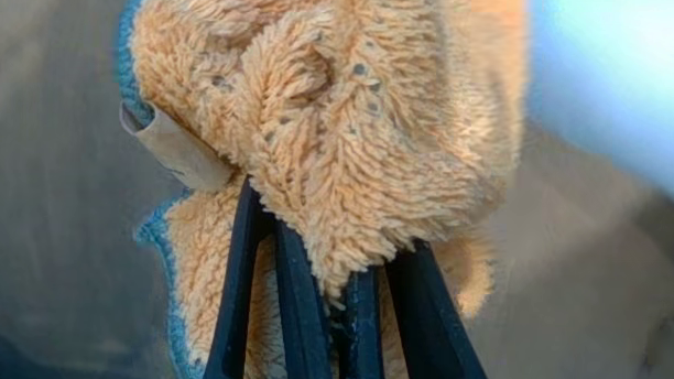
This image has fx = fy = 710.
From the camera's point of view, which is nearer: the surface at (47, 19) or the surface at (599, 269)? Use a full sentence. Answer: Between the surface at (599, 269) and the surface at (47, 19), the nearer to the camera turns out to be the surface at (47, 19).
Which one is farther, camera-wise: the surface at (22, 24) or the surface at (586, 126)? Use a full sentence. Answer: Between the surface at (586, 126) and the surface at (22, 24), the one that lies farther from the camera is the surface at (22, 24).
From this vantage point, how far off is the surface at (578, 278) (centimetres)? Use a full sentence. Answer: The surface at (578, 278) lies at roughly 48.8 centimetres from the camera.
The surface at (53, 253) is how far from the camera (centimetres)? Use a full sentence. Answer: The camera is separated from the surface at (53, 253) by 46.2 centimetres.
